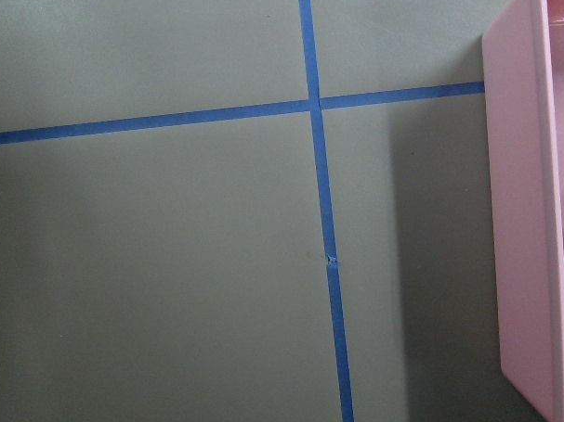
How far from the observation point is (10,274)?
14.72 inches

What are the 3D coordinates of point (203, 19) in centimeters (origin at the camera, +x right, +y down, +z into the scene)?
(-6.6, -16.3, 36.9)

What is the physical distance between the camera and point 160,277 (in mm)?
373

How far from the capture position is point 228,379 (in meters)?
0.37

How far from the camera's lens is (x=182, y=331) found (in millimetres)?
373

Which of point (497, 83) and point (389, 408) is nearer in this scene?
point (497, 83)

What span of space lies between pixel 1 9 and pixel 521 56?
0.42m

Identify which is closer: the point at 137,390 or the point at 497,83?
the point at 497,83

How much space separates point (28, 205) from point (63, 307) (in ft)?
0.31

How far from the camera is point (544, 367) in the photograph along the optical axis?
290mm

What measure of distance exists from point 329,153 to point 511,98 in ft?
0.47

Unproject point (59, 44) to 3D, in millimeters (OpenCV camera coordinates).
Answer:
(-190, -142, 370)

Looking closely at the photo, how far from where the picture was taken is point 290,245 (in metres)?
0.37

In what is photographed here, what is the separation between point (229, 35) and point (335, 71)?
0.10 m

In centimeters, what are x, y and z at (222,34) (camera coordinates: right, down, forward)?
(-5.0, -15.0, 36.9)

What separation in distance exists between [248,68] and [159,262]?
0.18 meters

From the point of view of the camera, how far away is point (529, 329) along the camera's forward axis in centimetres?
31.1

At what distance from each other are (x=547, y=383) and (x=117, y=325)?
333mm

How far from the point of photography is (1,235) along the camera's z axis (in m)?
0.37

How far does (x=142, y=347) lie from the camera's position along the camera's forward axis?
0.37m
